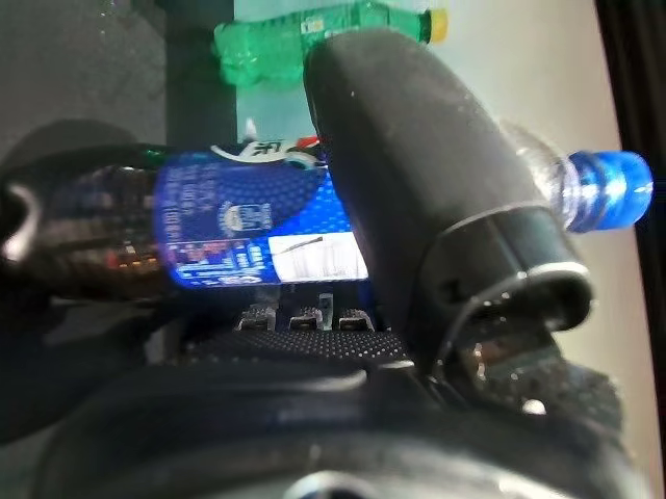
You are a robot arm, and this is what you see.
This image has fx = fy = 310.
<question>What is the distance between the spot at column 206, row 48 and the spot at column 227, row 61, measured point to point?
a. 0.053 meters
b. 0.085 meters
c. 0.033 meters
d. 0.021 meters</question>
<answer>d. 0.021 meters</answer>
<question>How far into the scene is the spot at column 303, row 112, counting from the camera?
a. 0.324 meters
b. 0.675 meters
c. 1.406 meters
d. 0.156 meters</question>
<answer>a. 0.324 meters</answer>
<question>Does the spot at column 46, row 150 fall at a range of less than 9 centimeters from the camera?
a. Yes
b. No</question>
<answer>b. No</answer>
